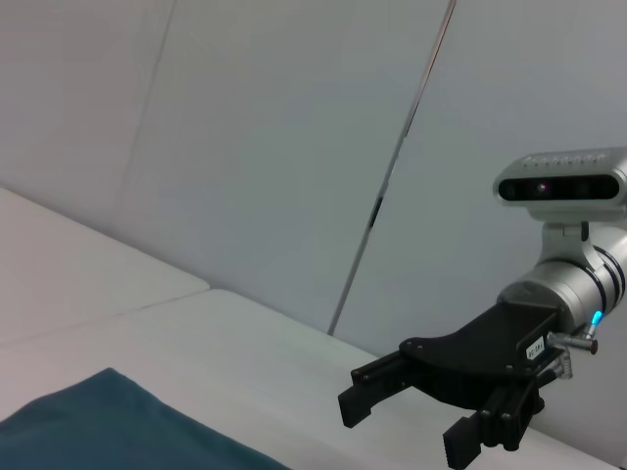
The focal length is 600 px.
Q: From this vantage point, how far off is the shirt at (109, 431)?
A: 0.412 metres.
Q: If you measured straight from the shirt at (109, 431) to the spot at (117, 406) with a ruler, what would you get?
A: 0.032 metres.
Q: Tell me how far into the scene the spot at (117, 406) sits, measured from the camera.
A: 0.443 metres.
